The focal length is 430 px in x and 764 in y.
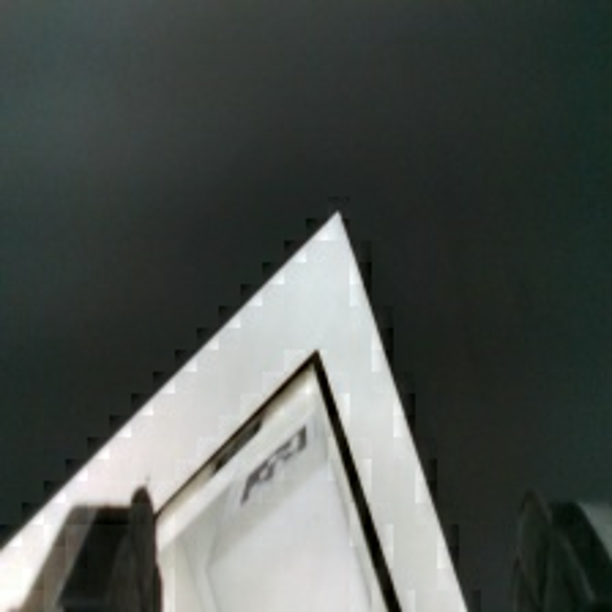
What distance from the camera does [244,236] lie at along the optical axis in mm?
181

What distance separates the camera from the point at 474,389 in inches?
7.25

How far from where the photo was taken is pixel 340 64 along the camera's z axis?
18.1 centimetres

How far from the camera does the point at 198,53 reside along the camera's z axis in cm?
17.9

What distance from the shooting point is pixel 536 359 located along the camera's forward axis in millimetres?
185

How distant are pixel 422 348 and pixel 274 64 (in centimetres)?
9.2

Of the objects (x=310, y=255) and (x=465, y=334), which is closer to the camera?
(x=310, y=255)

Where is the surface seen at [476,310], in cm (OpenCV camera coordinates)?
(7.1, 0.2, 18.4)

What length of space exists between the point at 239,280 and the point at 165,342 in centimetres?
3.4

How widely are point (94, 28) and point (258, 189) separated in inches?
3.00

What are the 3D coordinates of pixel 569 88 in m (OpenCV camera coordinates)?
(0.110, -0.051, 0.184)

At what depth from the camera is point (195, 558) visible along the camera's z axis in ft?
0.591

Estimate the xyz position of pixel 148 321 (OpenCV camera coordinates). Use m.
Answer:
(-0.067, 0.005, 0.180)

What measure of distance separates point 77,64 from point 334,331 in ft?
0.404

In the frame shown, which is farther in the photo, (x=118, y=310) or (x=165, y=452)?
(x=118, y=310)

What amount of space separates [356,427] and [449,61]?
9.7 cm

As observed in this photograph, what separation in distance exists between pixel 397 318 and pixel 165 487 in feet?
0.324

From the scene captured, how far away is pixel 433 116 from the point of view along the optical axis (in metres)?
0.182

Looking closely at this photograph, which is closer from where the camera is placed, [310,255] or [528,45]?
[310,255]

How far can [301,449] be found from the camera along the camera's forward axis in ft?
0.382

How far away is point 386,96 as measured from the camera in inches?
7.15
